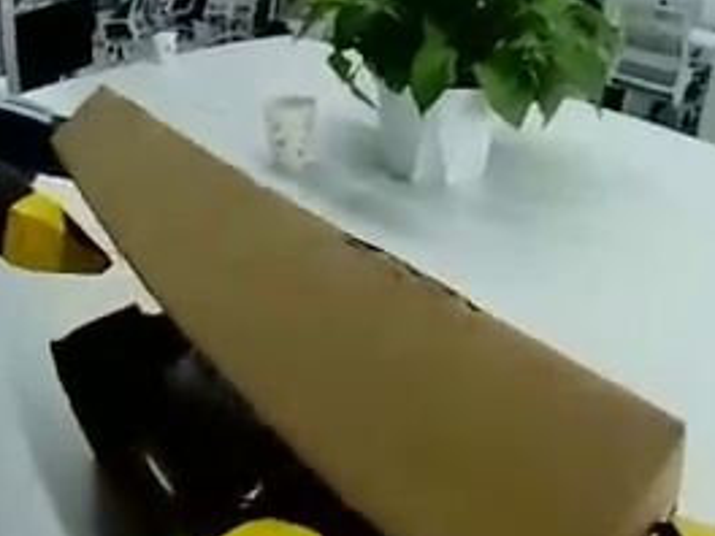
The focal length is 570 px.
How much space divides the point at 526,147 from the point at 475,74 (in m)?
0.270

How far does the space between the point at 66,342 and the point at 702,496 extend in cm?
39.1

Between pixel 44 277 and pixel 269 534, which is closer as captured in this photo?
pixel 269 534

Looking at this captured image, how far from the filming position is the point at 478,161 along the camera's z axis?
2.284 feet

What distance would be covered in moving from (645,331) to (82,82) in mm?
1408

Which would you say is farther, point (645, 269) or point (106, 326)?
point (645, 269)

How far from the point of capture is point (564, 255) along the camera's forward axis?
1.779 ft

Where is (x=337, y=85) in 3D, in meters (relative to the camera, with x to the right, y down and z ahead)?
(-0.052, -0.372, 1.141)

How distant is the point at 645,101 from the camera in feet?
9.651

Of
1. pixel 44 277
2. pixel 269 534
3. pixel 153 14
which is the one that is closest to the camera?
pixel 269 534

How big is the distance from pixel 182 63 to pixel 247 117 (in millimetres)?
627

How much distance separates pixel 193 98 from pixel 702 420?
1.042 meters

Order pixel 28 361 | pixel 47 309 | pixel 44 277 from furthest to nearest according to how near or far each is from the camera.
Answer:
pixel 44 277 → pixel 47 309 → pixel 28 361

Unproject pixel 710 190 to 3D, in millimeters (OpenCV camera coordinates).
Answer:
(495, -111, 694)

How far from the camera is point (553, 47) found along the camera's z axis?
1.860ft

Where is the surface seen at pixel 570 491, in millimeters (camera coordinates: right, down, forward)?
(31, 35, 78)

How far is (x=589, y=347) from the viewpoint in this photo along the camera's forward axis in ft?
1.378

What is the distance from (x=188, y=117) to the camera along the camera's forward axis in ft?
3.186

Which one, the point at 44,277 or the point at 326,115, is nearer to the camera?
the point at 44,277

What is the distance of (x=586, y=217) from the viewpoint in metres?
0.617

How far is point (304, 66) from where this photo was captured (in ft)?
4.327

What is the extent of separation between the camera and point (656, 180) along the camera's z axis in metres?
0.721

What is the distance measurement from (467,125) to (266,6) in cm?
508.7
